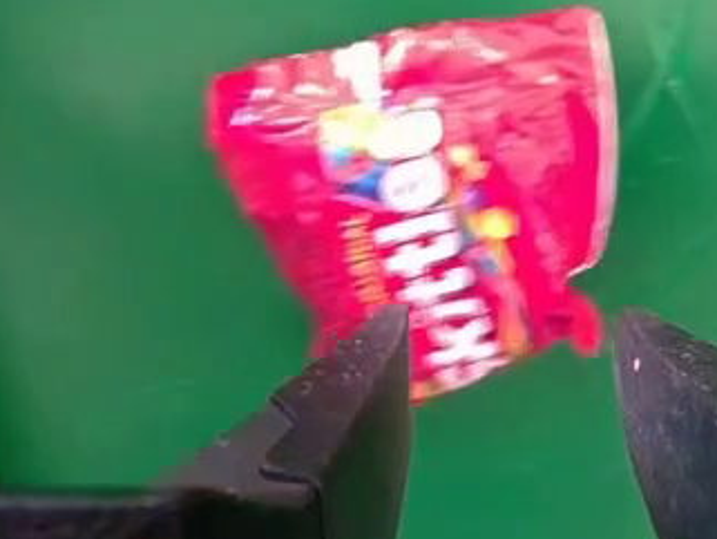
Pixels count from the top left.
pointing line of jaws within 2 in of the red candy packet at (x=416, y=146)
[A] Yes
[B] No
A
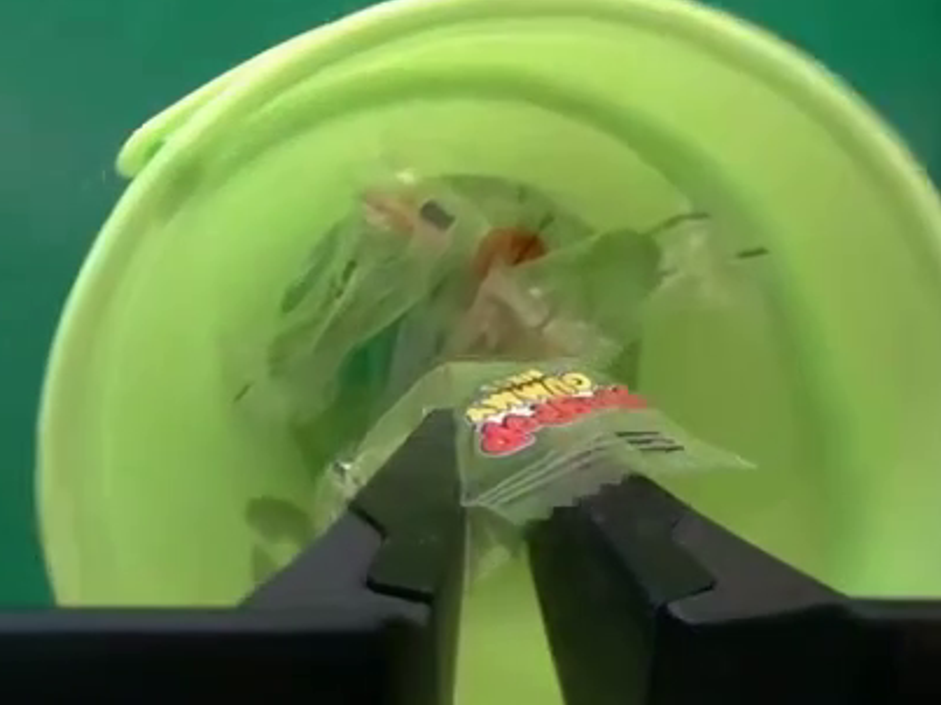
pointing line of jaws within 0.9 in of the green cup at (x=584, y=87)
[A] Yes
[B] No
B
